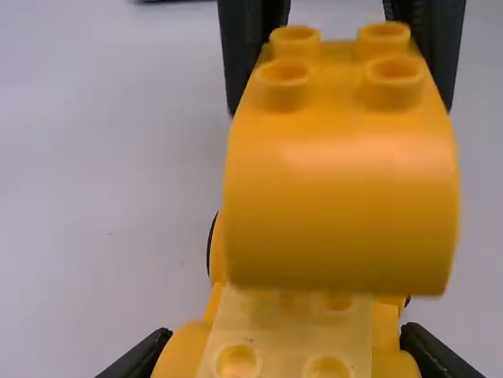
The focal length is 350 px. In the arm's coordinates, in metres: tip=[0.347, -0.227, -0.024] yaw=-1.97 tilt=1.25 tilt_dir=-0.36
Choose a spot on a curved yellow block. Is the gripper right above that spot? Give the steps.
Curved yellow block: at (342, 206)
Where the gripper would land: (288, 346)
Offset right in the picture ≈ 0.013 m
Offset up in the picture ≈ -0.006 m (measured parallel to the ground, though from here the point appears above the landing spot)
Picture right, in the arm's axes = (cos(yaw), sin(yaw)) = (cos(-1.97), sin(-1.97)) = (-0.389, -0.921)
Picture up, in the arm's axes = (-sin(yaw), cos(yaw)) = (0.921, -0.389)
Move = offset right × picture right + offset up × picture up = 0.013 × (-0.389, -0.921) + (-0.006) × (0.921, -0.389) = (-0.011, -0.010) m
Goal = tip + move = (0.347, -0.227) + (-0.011, -0.010) = (0.336, -0.237) m
Distance to move = √((-0.011)² + (-0.010)²) = 0.015 m
Lined up (within 0.02 m)? 0.015 < 0.02, so yes
